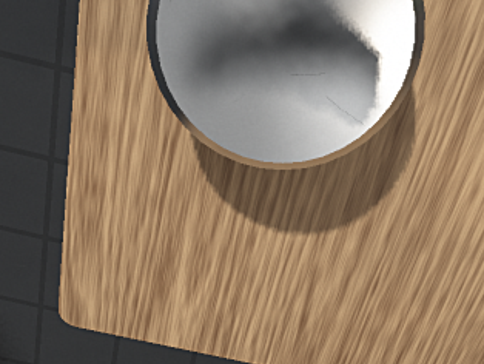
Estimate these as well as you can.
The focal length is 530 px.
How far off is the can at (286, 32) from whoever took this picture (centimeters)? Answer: About 16.1 centimeters
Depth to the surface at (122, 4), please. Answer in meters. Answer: About 0.195 meters
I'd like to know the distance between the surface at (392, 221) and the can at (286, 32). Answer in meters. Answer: About 0.099 meters
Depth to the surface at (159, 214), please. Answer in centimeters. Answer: About 22.8 centimeters
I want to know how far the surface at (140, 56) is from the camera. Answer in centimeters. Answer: About 20.2 centimeters
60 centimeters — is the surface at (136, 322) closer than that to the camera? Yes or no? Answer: Yes
